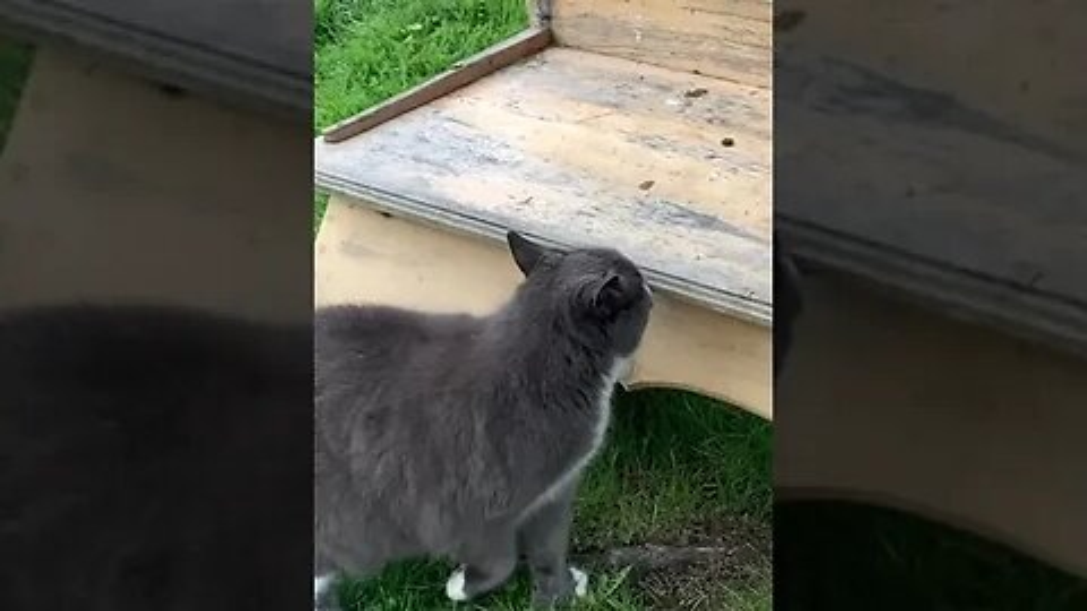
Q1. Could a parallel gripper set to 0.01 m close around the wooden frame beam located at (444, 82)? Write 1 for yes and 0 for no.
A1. 0

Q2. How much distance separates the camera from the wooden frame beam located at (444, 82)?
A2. 93.4 in

